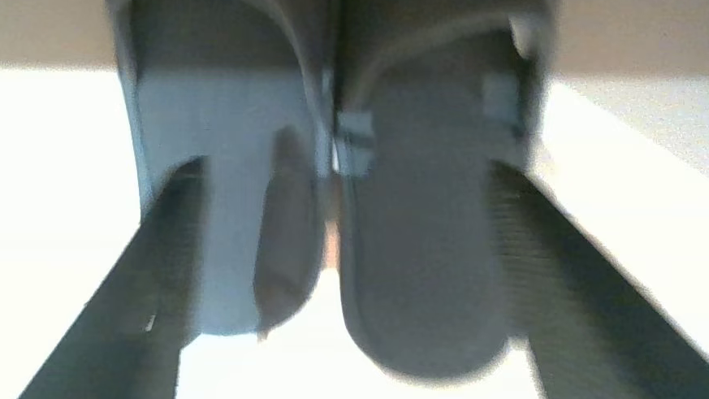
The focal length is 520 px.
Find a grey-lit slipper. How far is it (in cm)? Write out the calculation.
Location: (222, 64)
Edges: (129, 115), (331, 115)
Size in the image = 331 - 129 = 202 px
Actual size ≈ 8.8 cm
Distance from the camera = focal length * actual size / size in the image = 520 * 8.8 / 202 = 22.7 cm
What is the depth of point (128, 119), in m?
0.23
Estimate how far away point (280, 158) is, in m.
0.23
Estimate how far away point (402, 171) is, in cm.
21.6
